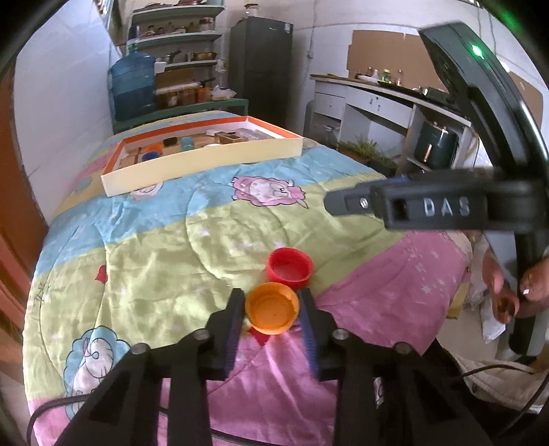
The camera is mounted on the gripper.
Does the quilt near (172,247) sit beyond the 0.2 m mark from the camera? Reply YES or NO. NO
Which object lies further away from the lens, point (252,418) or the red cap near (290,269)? the red cap near (290,269)
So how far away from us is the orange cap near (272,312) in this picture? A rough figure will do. roughly 0.12 m
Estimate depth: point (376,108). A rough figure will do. roughly 0.98 m
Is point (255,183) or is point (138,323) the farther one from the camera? point (255,183)
